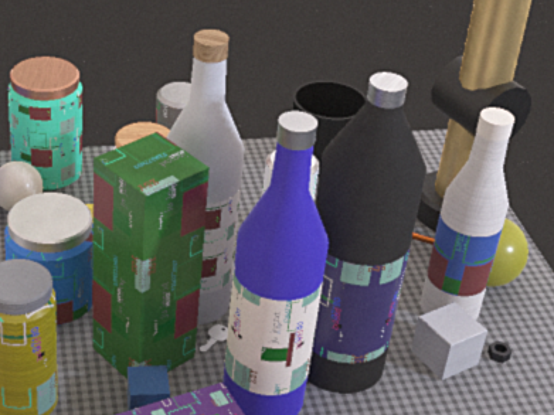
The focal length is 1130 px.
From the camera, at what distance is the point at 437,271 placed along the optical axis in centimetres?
113.9

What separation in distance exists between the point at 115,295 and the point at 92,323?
68 mm

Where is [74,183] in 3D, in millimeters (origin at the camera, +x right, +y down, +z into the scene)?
(-235, -28, 1297)

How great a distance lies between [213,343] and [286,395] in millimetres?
121

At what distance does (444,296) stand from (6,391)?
445 millimetres

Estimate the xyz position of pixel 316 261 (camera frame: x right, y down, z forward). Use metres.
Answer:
(0.032, 0.044, 0.928)

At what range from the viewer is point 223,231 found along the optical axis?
3.499ft

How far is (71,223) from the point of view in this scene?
1062 millimetres

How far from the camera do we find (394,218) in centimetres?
95.4

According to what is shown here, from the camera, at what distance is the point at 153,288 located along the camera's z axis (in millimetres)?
984

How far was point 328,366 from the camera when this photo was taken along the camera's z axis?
105.2 cm

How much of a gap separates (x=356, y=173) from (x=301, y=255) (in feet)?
0.270

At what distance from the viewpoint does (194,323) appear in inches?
41.65

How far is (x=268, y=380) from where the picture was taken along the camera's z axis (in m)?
0.991

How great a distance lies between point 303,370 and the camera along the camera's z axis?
1.008 m

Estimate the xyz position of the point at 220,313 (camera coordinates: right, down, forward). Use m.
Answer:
(-0.057, 0.107, 1.134)
